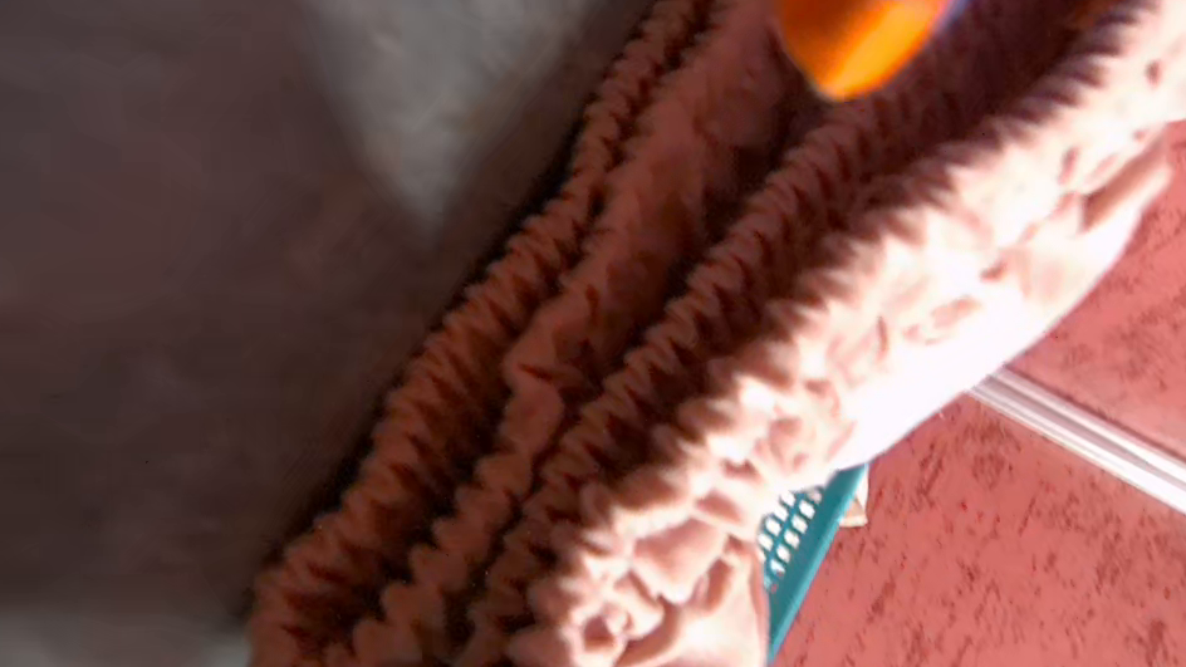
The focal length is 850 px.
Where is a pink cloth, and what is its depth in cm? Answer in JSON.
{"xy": [778, 270], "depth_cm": 8.2}
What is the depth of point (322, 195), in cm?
6.1
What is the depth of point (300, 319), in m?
0.07
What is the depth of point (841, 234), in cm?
8.0
